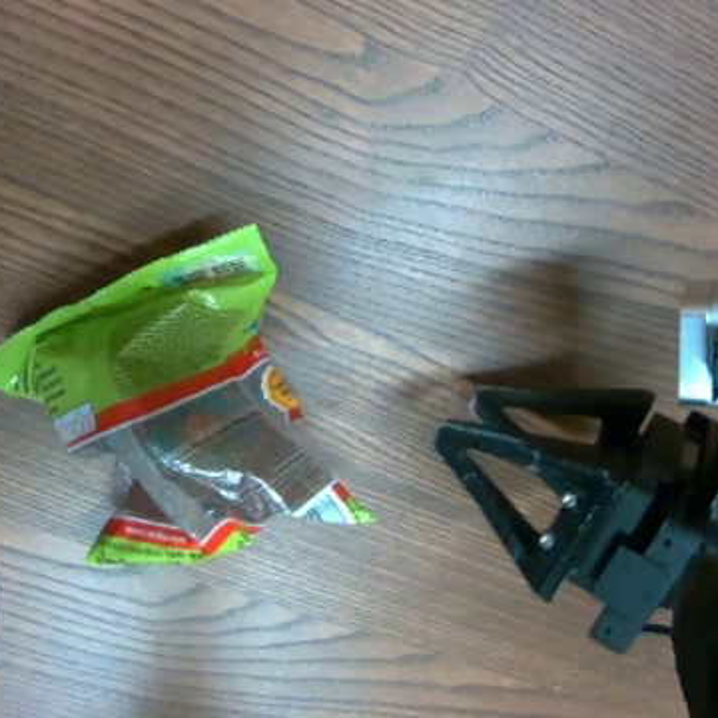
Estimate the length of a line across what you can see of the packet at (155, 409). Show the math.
True size ≈ 12.2 cm
Opposite edges: (108, 288), (211, 554)
Size in pixels = √((211 - 108)² + (554 - 288)²) = 285 px
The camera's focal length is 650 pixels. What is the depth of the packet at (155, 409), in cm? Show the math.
Distance = focal length · true size / size in pixels = 650 · 12.2 / 285 = 27.8 cm
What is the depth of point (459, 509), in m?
0.356
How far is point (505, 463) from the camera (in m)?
0.352
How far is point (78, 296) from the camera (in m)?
0.306
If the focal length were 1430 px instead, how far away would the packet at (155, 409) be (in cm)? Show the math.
Distance = focal length · true size / size in pixels = 1430 · 12.2 / 285 = 61.2 cm
